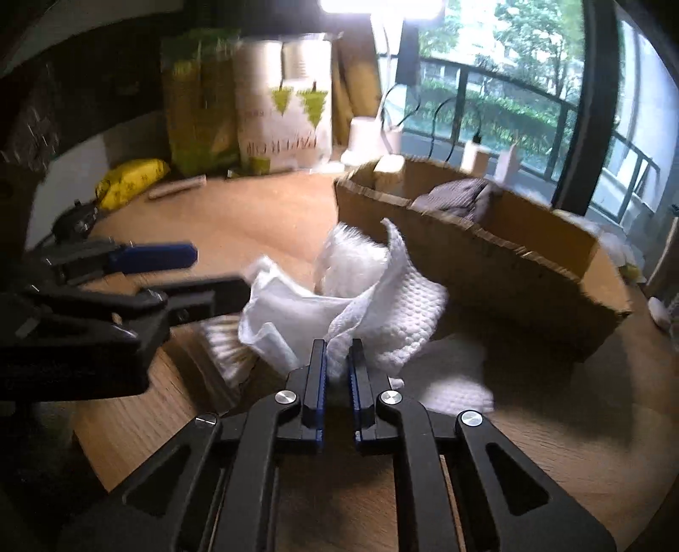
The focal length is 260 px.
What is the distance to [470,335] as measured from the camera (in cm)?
16.9

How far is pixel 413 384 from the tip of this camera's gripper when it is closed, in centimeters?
5.0

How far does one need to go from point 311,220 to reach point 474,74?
5.351 feet

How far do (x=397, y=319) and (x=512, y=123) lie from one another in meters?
1.851

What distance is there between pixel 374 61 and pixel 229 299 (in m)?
0.460

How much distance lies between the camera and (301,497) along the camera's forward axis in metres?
0.097

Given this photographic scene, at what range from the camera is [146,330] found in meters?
0.064

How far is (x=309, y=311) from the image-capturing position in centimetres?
13.4

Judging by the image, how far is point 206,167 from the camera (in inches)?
14.45

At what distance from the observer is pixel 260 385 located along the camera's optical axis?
0.461 feet

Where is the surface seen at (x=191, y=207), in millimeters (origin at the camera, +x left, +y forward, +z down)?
(188, 297, -91)

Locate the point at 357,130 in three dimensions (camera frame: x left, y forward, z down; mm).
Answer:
(-37, 390, -246)

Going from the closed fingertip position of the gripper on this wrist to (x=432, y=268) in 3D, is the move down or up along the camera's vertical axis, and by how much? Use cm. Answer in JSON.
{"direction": "up", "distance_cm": 4.3}

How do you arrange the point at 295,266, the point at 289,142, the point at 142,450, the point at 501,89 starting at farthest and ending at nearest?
the point at 501,89 → the point at 289,142 → the point at 295,266 → the point at 142,450

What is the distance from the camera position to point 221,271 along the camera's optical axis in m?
0.215

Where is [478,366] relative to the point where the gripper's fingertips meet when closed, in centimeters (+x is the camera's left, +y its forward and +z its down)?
(-9.1, 1.5, 2.1)

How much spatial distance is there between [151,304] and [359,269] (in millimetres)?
111

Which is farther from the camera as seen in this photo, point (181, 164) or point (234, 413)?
point (181, 164)

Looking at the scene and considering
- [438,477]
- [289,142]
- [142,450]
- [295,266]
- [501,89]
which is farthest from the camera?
[501,89]

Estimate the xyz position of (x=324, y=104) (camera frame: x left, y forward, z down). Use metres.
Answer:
(0.016, 0.319, -0.250)

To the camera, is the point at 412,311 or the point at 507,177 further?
the point at 507,177

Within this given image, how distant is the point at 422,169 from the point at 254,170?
0.244 metres

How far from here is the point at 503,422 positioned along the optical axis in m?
0.120

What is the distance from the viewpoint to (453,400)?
0.410 ft

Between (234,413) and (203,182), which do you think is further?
(203,182)

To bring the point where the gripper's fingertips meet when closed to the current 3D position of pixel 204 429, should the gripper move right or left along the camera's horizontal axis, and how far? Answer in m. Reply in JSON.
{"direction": "left", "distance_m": 0.038}

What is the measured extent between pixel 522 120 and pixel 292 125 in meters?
1.725
